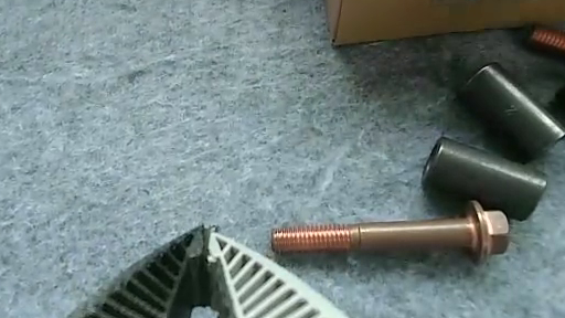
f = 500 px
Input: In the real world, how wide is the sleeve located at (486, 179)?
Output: 1.7cm
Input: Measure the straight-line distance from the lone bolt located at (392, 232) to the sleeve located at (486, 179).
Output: 3.4cm
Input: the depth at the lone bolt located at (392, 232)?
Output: 16.3cm
